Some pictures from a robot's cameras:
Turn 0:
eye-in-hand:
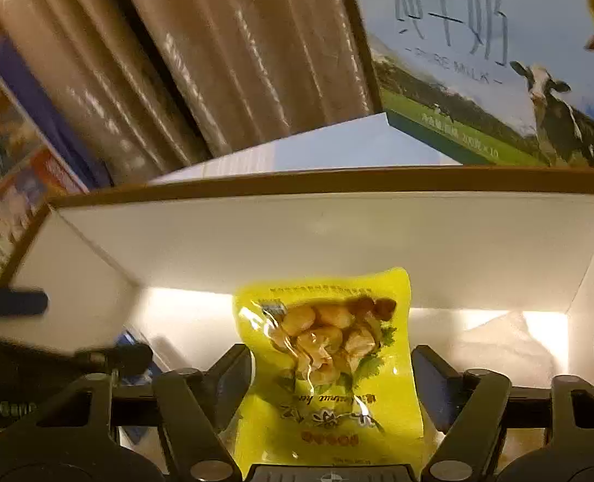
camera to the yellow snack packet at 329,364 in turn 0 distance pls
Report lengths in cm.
14.0 centimetres
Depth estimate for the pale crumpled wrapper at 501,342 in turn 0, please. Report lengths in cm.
20.2 centimetres
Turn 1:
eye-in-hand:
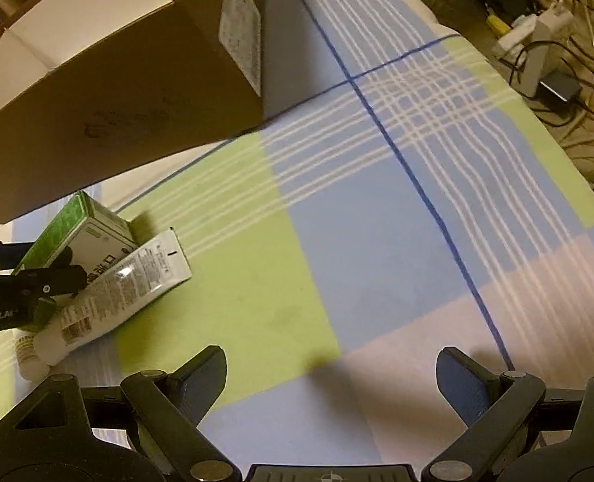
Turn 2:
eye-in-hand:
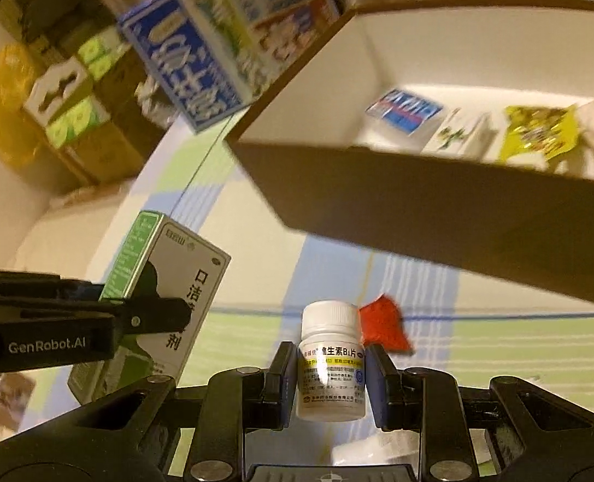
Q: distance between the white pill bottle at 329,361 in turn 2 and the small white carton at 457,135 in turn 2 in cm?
28.5 centimetres
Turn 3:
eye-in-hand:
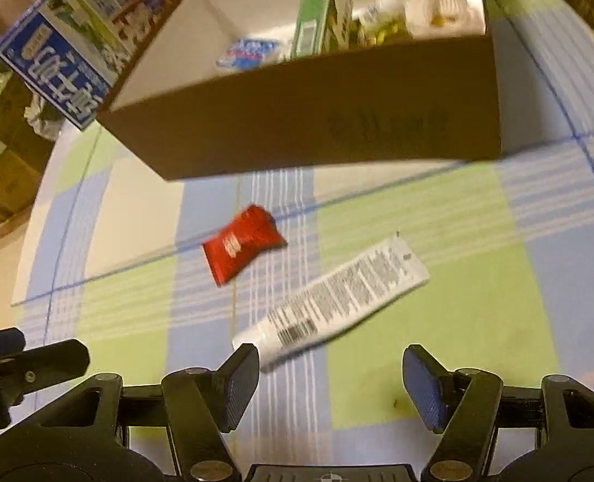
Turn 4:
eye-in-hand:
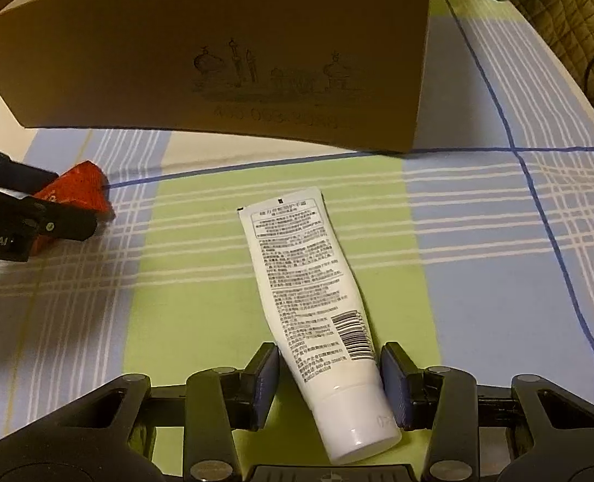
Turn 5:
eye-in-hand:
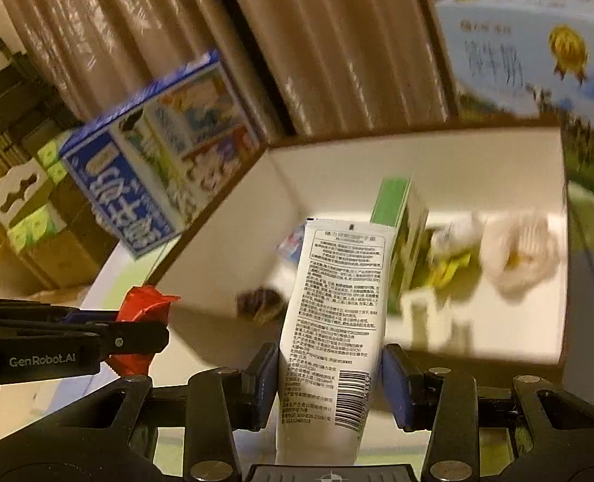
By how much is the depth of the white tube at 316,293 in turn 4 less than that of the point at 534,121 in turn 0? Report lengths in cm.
4.1 centimetres
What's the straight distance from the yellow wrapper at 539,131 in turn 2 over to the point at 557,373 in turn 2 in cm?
21.6 centimetres
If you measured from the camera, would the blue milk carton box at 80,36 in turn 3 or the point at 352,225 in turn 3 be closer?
The point at 352,225 in turn 3
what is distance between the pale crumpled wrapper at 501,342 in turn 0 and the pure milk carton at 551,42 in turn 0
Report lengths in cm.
16.4 centimetres
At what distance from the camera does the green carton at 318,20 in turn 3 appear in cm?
34.3 centimetres
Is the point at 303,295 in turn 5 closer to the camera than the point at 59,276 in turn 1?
Yes
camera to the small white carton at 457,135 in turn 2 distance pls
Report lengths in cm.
34.4 centimetres
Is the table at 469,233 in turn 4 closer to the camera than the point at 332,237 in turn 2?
Yes
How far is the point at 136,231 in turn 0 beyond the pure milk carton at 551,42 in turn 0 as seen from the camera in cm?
9.2 centimetres
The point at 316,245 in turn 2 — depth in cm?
37.3 centimetres
